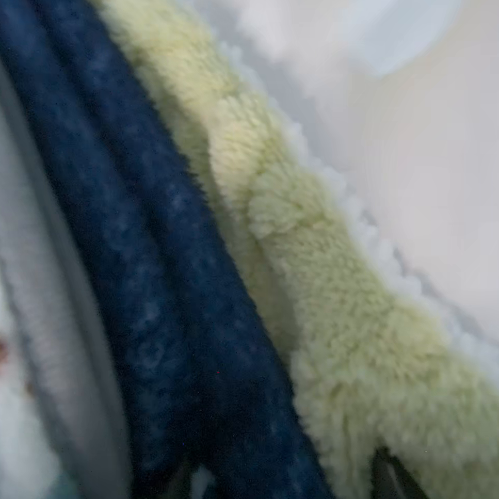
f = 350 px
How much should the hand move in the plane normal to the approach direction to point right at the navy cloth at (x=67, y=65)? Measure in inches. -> left 2.3 in, up 3.5 in
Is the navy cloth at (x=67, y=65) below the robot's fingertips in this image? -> no
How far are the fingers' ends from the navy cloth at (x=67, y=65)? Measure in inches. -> approx. 4.6 in
